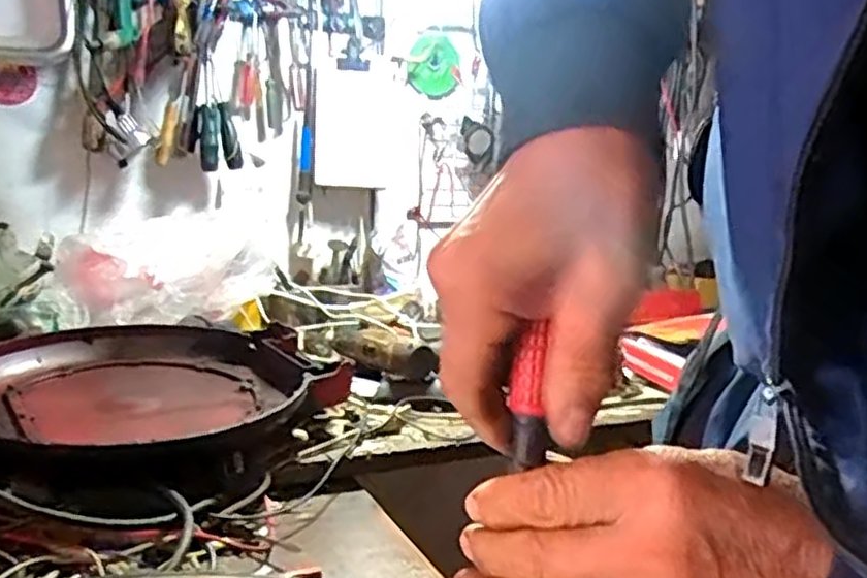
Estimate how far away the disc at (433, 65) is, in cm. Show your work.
Edges: (433, 31), (433, 100)
Physical size across the line of sight: about 11.7 cm
Size in pixels = 100 - 31 = 69 px
Focal length: about 770 px
Depth = focal length * physical size / size in pixels = 770 * 11.7 / 69 = 130.6 cm
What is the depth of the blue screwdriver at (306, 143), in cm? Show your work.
Edges: (309, 65), (305, 204)
Physical size across the line of sight: about 22.6 cm
Size in pixels = sqrt((309 - 305)^2 + (204 - 65)^2) = 139 px
Depth = focal length * physical size / size in pixels = 770 * 22.6 / 139 = 125.2 cm
